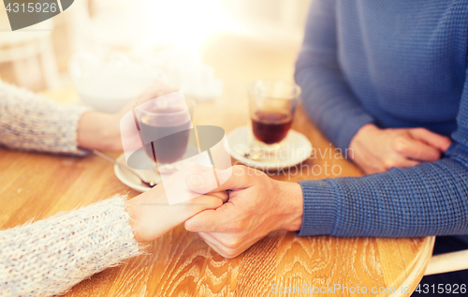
Compared with the glass of coffee located at (165, 128), is the surface at (98, 245) closer to the camera? Answer in JSON. Answer: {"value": true}
What's the spatial distance between the surface at (21, 217) and the white saucer located at (285, 159) (millimetres)? Answer in JSON. Answer: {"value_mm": 384}
What is the distance between the camera and the white saucer located at (285, 159) (millimetres)? Answer in JSON. Answer: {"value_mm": 700}
what depth is the surface at (434, 76) at
I need it in millimetres. Answer in JSON. Answer: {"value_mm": 684}
Can you tell how far the surface at (21, 217) is from the camera (millimetres)? Answer in JSON. Answer: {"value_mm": 553}
I need to know if the surface at (6, 174) is closer than 300 mm to the camera. Answer in JSON. Answer: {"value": false}
what's the real distance the surface at (98, 245) to the glass of coffee located at (165, 128)
I need it in millimetres. Answer in JSON. Answer: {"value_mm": 206}
